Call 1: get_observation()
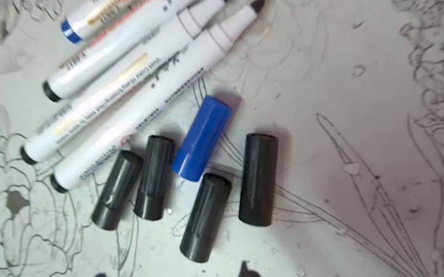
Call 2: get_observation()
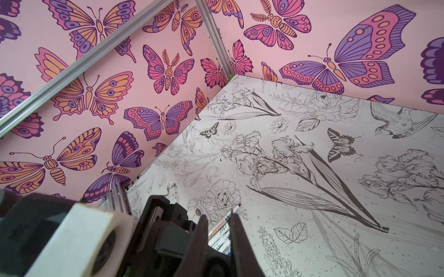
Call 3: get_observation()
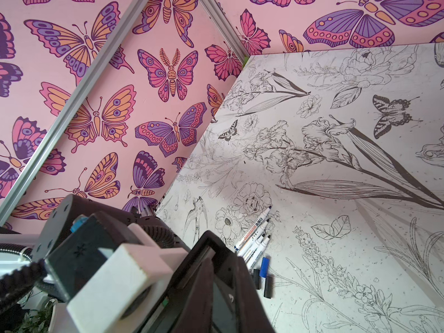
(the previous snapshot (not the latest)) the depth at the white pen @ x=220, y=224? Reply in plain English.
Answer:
Measured from the camera, the white pen @ x=220, y=224 is 396 millimeters away.
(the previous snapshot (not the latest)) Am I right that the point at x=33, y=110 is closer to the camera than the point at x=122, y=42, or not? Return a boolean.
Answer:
True
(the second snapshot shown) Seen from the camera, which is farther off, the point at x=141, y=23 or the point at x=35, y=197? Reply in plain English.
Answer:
Looking at the point at x=141, y=23 and the point at x=35, y=197, the one further back is the point at x=141, y=23.
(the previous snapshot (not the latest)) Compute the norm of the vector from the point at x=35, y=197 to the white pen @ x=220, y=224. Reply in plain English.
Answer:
Measured in 3D, the distance from the point at x=35, y=197 to the white pen @ x=220, y=224 is 385 millimeters.
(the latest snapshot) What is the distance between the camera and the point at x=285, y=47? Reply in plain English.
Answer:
The point at x=285, y=47 sits 622 millimeters from the camera.
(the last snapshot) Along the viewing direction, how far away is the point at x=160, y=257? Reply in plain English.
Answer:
Seen from the camera, the point at x=160, y=257 lies at a depth of 97 millimeters.
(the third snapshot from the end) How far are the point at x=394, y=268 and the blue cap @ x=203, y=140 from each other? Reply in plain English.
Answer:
The blue cap @ x=203, y=140 lies at a distance from the point at x=394, y=268 of about 89 millimeters.
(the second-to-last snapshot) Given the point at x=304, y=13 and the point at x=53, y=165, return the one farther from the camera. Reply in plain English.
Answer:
Depth comparison of the point at x=304, y=13 and the point at x=53, y=165: the farther is the point at x=53, y=165.
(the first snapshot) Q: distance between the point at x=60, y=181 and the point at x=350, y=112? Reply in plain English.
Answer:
The point at x=60, y=181 and the point at x=350, y=112 are 132 millimeters apart.
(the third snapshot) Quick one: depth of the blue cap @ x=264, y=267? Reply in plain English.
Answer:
The camera sees the blue cap @ x=264, y=267 at a depth of 386 millimeters.
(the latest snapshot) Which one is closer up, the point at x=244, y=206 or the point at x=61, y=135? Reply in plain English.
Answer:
The point at x=244, y=206 and the point at x=61, y=135 differ in depth, and the closer of them is the point at x=244, y=206.
